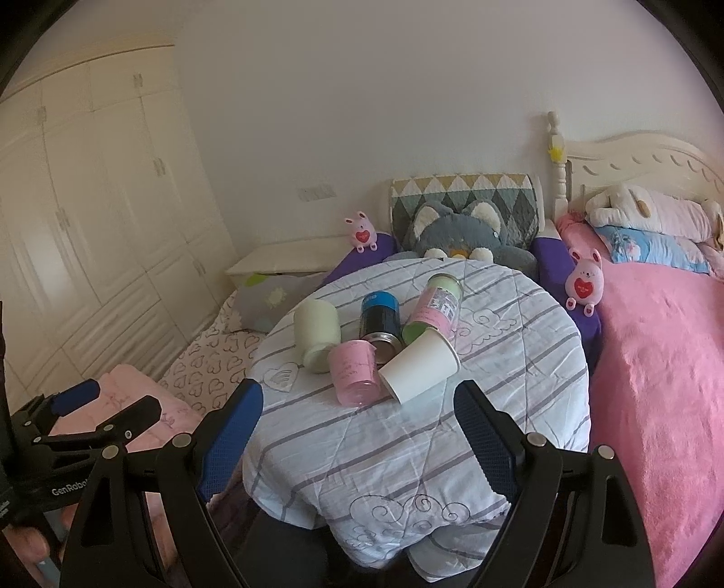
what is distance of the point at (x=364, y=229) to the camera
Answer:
Somewhere near 111.7 cm.
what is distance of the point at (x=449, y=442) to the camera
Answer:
Somewhere near 27.5 cm.
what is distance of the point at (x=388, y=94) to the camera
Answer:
Somewhere near 105.0 cm.
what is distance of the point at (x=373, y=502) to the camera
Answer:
Somewhere near 24.3 cm.
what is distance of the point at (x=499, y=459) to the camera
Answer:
Somewhere near 7.0 cm.
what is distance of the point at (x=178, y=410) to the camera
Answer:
Somewhere near 75.3 cm.
